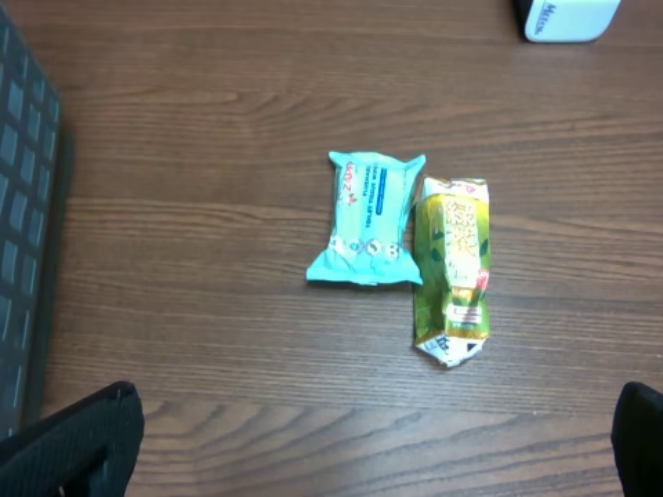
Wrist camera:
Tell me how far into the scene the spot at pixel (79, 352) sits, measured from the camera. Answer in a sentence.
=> It's about 34.9cm away.
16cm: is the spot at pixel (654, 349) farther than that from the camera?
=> yes
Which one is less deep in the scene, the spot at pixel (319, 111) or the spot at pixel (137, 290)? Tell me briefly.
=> The spot at pixel (137, 290), I think.
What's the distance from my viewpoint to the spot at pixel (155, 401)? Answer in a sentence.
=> I'd say 33.2cm.
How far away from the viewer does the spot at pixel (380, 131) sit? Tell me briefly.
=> Estimated at 41.9cm.
